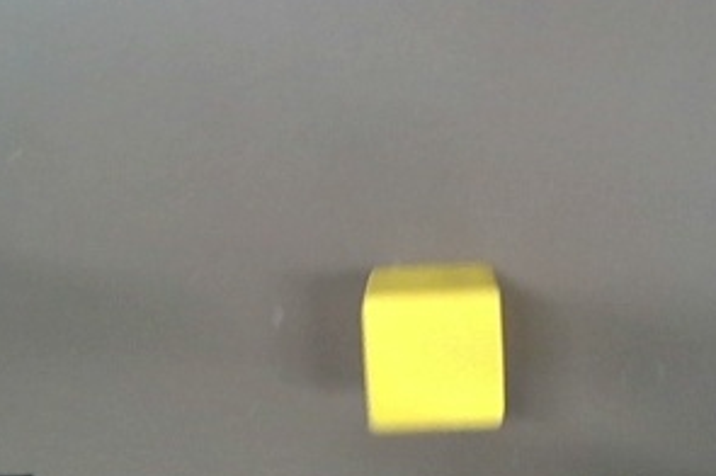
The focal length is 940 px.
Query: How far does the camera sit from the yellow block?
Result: 13.5 inches
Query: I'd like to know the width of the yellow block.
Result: 2.0 inches
